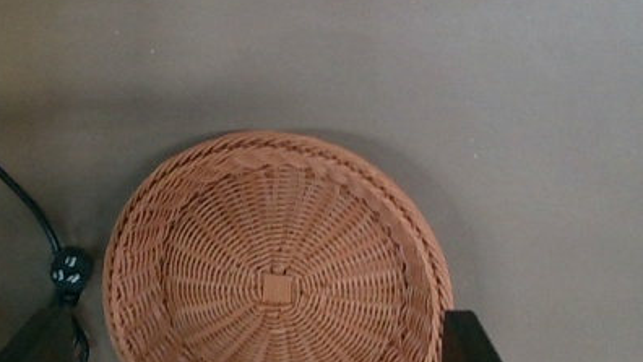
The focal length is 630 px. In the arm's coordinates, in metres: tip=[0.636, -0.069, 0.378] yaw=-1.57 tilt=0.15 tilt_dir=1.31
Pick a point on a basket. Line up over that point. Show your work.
Basket: at (275, 206)
Spot straight below the gripper: (359, 120)
Offset right in the picture ~ -0.072 m
Offset up in the picture ~ -0.074 m
Picture right, in the arm's axes = (cos(yaw), sin(yaw)) = (cos(-1.57), sin(-1.57)) = (0.001, -1.000)
Picture up, in the arm's axes = (-sin(yaw), cos(yaw)) = (1.000, 0.001)
Move = offset right * picture right + offset up * picture up = -0.072 * (0.001, -1.000) + (-0.074) * (1.000, 0.001) = (-0.074, 0.072) m
New position = tip + move = (0.636, -0.069) + (-0.074, 0.072) = (0.562, 0.003) m
Length of the move = sqrt((-0.074)**2 + 0.072**2) = 0.103 m
Lined up to begin with (within 0.02 m)? 0.103 >= 0.02, so no
